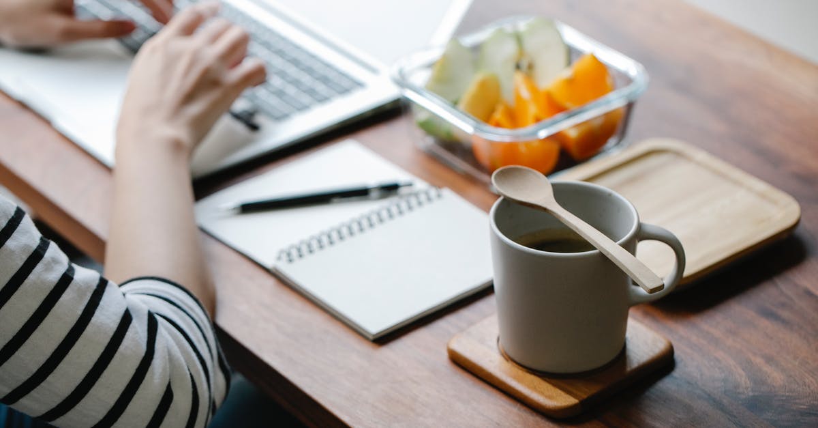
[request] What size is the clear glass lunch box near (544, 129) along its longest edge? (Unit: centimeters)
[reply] 17.0cm
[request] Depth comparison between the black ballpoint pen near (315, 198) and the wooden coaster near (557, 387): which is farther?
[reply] the black ballpoint pen
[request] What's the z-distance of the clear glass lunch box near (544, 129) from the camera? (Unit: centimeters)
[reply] 94.2cm
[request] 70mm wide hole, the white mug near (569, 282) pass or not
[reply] no
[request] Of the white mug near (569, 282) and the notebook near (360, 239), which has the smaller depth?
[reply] the white mug
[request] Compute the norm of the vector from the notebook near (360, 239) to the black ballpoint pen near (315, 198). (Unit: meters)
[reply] 0.062m
